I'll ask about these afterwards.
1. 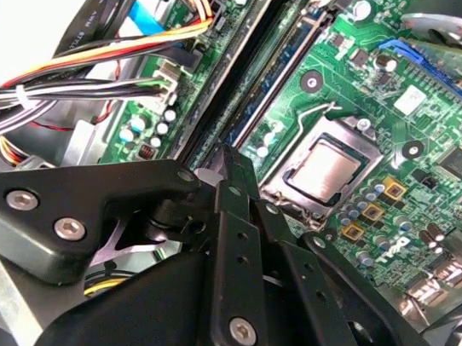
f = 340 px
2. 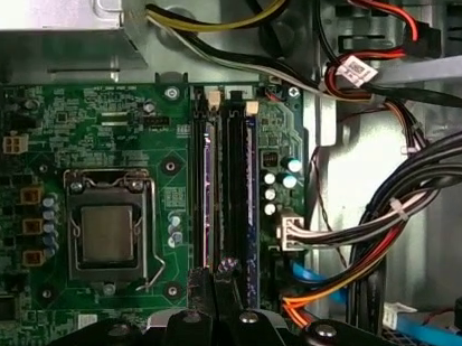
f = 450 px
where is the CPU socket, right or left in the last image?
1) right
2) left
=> 2) left
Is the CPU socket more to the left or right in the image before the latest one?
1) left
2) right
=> 2) right
